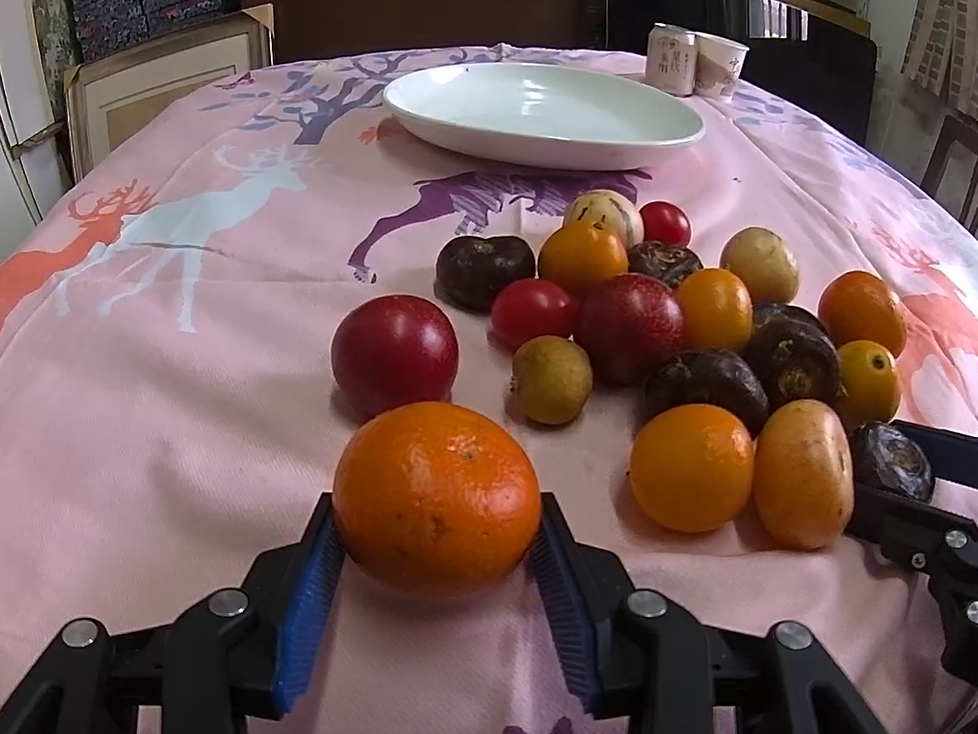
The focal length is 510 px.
Query: Planning a pinch grasp on the large orange at (435, 495): how wide is it? Roughly is fine.
Result: 42mm
Query: Which is closer to where the photo was taken from, the red fruit at (394, 349) or the white plate at (518, 114)?
Result: the red fruit
Query: Is the paper cup at (721, 61) or is the large orange at (435, 495) the farther one from the camera?
Result: the paper cup
